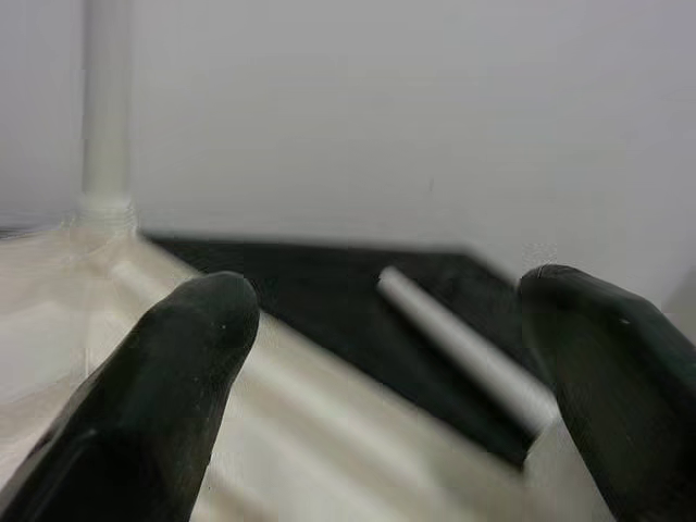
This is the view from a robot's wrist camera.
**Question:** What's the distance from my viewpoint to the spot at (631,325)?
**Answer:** 6.7 cm

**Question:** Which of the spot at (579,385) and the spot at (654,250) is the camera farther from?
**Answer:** the spot at (654,250)

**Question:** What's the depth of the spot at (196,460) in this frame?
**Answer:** 7.0 cm

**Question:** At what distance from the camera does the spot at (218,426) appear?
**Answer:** 8.2 cm

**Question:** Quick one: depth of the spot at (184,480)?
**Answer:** 6.6 cm

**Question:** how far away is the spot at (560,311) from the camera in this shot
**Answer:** 8.3 cm

